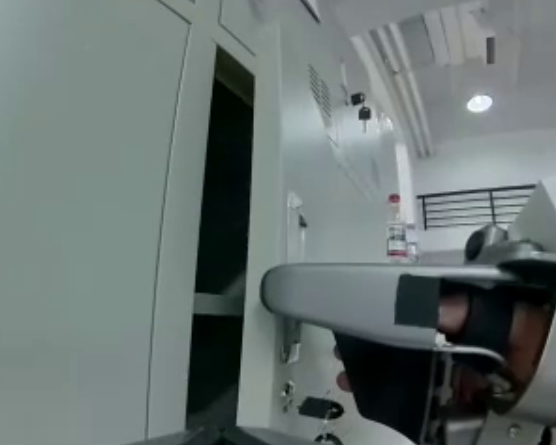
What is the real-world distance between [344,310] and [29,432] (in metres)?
0.15

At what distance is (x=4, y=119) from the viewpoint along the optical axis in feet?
0.30

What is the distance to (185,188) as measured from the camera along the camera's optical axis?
176 mm

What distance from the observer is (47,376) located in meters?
0.09

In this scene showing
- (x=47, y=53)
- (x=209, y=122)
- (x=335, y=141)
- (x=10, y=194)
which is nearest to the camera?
(x=10, y=194)

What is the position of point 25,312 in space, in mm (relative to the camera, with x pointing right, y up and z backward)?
(-104, -33, -84)

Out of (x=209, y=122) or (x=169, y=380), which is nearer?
(x=169, y=380)

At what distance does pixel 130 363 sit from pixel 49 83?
151 millimetres

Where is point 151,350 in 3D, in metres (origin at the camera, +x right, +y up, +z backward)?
(-0.069, -0.069, -0.134)

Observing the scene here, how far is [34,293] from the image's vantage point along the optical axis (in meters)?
0.09

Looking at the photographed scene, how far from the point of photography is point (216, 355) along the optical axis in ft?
0.57

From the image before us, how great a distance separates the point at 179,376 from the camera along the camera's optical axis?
0.477 feet

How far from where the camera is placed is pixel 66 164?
11.4 cm

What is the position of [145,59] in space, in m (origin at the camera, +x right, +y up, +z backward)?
(-0.079, 0.110, -0.166)

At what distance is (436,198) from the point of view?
6317 mm

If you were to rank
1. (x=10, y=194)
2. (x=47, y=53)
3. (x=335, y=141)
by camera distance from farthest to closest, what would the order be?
(x=335, y=141) → (x=47, y=53) → (x=10, y=194)

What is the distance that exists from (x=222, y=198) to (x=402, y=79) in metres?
5.71

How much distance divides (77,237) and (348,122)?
0.51m

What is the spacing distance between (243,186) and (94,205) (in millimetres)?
120

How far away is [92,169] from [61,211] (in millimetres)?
28

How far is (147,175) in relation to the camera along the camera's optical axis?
0.15 meters

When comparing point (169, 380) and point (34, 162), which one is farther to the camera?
point (169, 380)

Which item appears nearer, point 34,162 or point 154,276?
point 34,162
